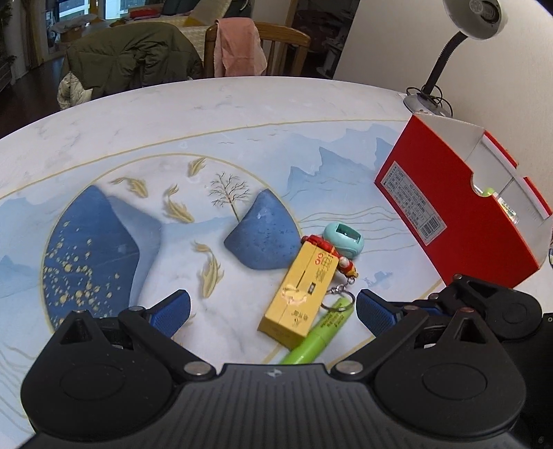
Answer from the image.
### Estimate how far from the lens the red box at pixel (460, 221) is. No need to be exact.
Approximately 0.22 meters

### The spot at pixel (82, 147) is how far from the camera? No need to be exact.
Approximately 0.26 meters

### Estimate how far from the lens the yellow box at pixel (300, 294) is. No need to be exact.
Approximately 0.17 meters

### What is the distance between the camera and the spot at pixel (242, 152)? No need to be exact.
Approximately 0.30 meters

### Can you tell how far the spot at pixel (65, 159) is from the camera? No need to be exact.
Approximately 0.24 meters

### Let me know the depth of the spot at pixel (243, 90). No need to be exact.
Approximately 0.41 meters

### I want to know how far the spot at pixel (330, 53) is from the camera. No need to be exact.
Approximately 2.67 meters

